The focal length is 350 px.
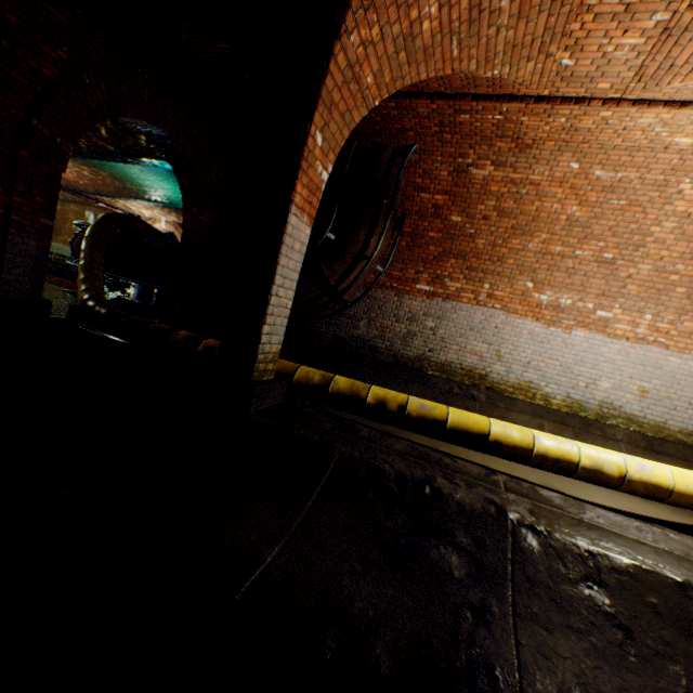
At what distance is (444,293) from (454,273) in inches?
18.4

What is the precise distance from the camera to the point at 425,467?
9.22 ft

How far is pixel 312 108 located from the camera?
113 inches

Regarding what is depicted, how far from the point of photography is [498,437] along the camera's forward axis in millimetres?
3932

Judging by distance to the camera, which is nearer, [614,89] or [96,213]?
[614,89]

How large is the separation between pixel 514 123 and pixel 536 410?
16.4ft

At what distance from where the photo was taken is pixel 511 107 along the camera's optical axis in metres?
4.64

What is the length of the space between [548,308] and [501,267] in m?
1.19

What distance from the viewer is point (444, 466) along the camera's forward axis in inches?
116

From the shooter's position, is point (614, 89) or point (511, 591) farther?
point (614, 89)

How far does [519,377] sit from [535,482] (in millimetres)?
2931

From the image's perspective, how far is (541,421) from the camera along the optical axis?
21.8 ft

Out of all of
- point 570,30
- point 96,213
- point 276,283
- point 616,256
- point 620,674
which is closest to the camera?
point 620,674

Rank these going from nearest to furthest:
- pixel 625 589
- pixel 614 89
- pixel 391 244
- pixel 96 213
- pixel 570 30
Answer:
pixel 625 589 < pixel 570 30 < pixel 614 89 < pixel 391 244 < pixel 96 213

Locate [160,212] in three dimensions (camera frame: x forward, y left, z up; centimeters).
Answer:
(2109, 1130, 814)

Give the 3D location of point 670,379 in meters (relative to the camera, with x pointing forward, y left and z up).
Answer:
(6.22, -5.82, -0.59)

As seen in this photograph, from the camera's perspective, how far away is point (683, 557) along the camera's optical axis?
2.34 metres

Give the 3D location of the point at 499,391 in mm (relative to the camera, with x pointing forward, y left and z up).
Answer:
(7129, -3152, -925)

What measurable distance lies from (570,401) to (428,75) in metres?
6.08

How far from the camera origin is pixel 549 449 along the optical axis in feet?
12.7

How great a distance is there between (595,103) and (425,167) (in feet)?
9.02

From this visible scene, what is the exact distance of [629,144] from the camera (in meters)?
4.80

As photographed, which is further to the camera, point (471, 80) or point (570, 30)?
point (471, 80)
